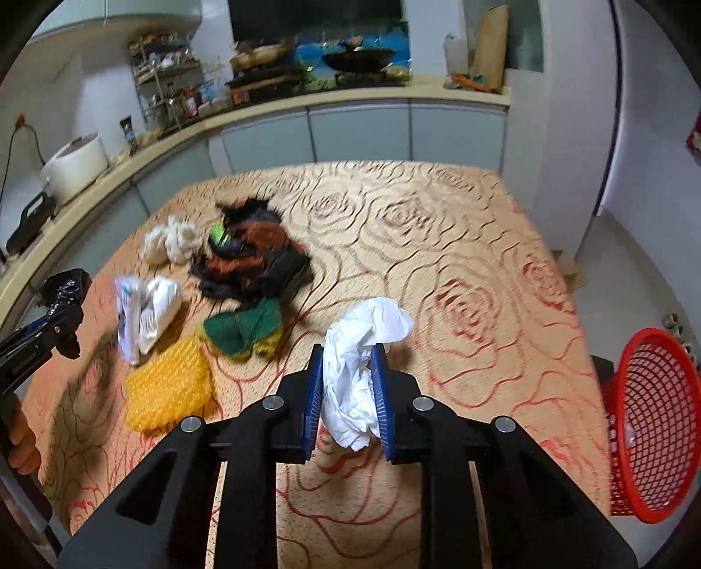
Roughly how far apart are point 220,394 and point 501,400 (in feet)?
0.63

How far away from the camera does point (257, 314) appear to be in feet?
0.58

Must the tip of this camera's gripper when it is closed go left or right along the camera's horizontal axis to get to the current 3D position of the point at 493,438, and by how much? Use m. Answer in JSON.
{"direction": "right", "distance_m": 0.041}

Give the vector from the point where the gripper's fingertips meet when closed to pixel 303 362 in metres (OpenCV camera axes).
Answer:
(-0.033, 0.016, 0.053)

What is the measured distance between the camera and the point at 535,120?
57.5 cm

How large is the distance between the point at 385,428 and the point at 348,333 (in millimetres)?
59

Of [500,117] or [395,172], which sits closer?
[395,172]

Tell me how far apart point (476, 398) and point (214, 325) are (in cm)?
18.4

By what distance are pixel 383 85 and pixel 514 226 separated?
0.90 m

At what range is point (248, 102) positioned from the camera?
40.01 inches

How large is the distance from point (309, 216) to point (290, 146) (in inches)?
30.16

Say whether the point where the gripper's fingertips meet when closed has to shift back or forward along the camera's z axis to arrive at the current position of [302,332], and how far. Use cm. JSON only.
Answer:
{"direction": "forward", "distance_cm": 7.1}

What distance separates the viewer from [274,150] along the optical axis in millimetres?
927

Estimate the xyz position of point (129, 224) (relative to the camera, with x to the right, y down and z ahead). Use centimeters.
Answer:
(-61.6, -17.6, 55.4)

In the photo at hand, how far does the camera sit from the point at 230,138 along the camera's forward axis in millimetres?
886

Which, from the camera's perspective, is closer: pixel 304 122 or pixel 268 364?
pixel 268 364

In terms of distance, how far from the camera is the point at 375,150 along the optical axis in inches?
35.96

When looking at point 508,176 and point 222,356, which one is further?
point 508,176

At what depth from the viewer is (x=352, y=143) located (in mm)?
899

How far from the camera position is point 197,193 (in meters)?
0.47

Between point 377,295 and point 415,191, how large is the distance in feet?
0.65

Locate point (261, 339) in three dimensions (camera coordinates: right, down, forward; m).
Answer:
(-0.057, 0.034, 0.168)

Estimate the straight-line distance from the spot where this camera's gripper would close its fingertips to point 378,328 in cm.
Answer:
2.2

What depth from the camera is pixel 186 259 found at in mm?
287

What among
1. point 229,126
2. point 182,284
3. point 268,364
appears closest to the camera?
point 268,364

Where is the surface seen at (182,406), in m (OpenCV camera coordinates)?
(-0.107, 0.077, 0.138)

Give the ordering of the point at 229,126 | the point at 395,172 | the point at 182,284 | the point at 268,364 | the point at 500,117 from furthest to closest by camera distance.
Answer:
the point at 229,126 > the point at 500,117 > the point at 395,172 > the point at 182,284 > the point at 268,364
